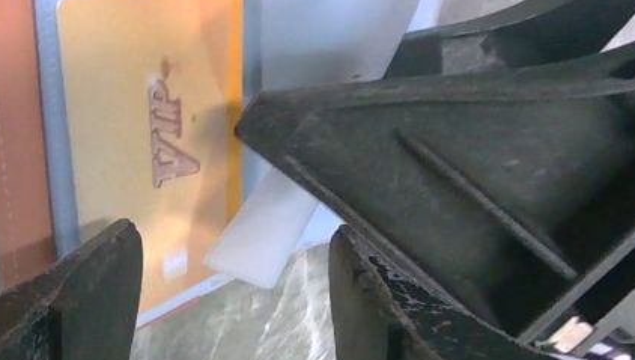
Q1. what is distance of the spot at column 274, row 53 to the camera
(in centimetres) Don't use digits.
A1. Nineteen centimetres.

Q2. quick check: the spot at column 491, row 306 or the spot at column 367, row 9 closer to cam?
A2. The spot at column 491, row 306.

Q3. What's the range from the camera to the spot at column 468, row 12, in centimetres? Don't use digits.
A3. Twenty-eight centimetres.

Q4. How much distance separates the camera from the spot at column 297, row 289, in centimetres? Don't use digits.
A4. Twenty-four centimetres.

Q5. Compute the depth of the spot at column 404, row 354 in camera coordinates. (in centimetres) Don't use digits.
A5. Eight centimetres.

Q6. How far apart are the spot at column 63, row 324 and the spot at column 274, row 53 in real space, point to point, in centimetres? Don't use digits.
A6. Twelve centimetres.

